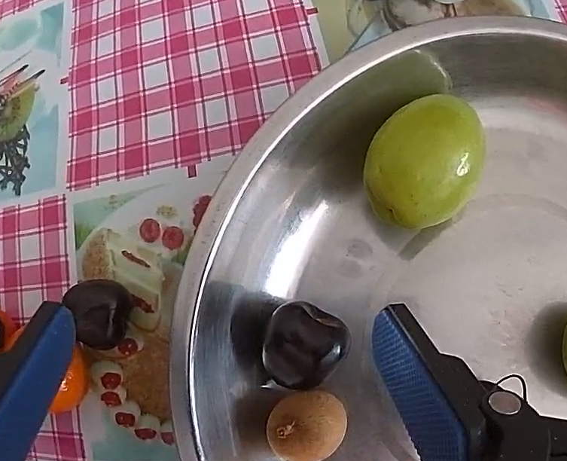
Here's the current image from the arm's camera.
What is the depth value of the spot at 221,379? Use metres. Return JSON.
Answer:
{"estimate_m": 0.147}
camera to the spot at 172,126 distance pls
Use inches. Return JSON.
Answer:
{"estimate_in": 7.6}
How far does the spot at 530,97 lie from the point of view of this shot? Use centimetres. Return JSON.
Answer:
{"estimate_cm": 16.2}
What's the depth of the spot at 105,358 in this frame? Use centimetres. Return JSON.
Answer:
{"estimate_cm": 17.7}
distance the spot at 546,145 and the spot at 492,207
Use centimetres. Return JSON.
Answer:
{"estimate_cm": 3.6}
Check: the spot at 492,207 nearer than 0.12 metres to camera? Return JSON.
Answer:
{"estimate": false}
